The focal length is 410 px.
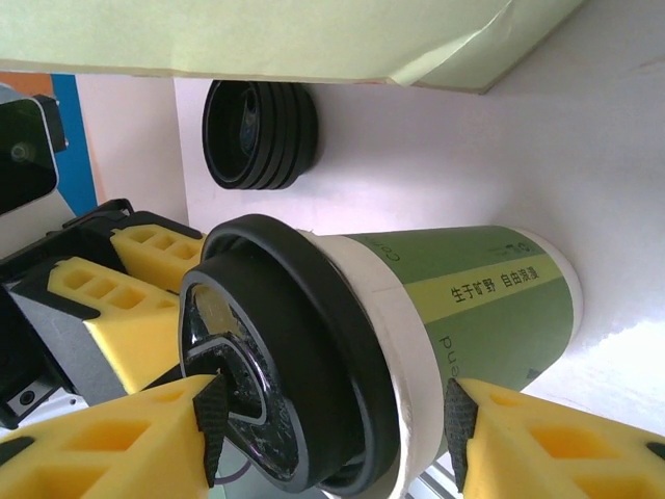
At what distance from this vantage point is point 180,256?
175mm

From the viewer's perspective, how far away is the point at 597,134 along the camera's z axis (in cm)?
14.6

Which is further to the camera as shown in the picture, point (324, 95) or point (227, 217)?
point (227, 217)

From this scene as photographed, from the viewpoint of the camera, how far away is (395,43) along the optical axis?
0.12m

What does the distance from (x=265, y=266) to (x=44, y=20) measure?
70 millimetres

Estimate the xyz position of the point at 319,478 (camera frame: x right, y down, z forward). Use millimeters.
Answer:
(-3, 56, 100)

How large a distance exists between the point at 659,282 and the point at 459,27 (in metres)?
0.11

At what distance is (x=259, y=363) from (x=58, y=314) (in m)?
0.09

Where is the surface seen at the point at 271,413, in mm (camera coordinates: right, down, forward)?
(-15, 41, 101)

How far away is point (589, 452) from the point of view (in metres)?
0.07

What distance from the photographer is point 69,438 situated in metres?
0.06

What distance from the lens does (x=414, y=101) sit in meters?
0.22

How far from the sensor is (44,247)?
0.17m

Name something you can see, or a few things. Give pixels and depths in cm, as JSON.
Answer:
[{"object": "cup wall", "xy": [468, 301], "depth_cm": 12.1}]

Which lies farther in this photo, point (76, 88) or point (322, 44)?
point (76, 88)

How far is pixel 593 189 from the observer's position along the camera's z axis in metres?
0.15

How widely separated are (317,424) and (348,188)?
0.677 feet

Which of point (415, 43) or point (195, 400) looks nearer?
point (195, 400)
